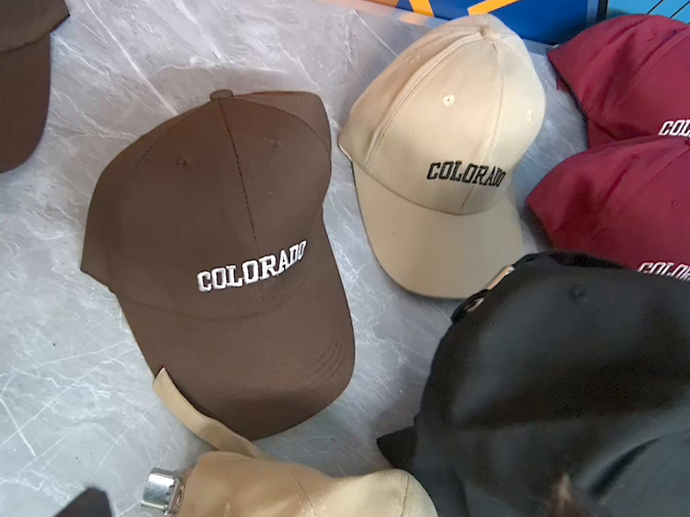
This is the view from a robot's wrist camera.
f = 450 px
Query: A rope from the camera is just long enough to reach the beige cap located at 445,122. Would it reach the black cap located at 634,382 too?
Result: Yes
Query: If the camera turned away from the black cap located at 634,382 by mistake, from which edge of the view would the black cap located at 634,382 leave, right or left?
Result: Right
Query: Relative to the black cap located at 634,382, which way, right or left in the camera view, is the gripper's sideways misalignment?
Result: Left
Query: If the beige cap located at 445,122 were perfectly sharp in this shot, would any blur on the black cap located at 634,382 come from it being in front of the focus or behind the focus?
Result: In front of the focus
